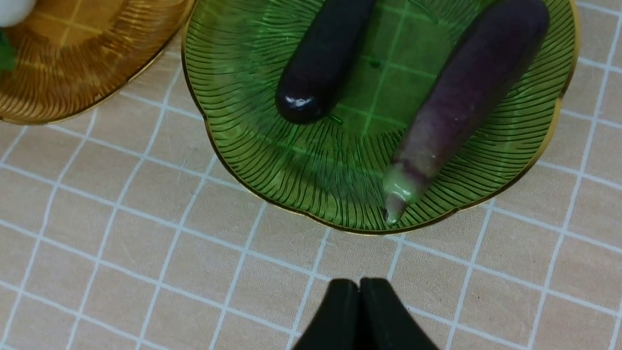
the green plate at <251, 114> observed depth	0.367 meters
the spot at pixel <615, 182> observed depth	0.333 meters
the spot at pixel <178, 175> observed depth	0.374 meters
the spot at pixel <459, 157> observed depth	0.345 meters
the spot at pixel <195, 62> observed depth	0.355 meters
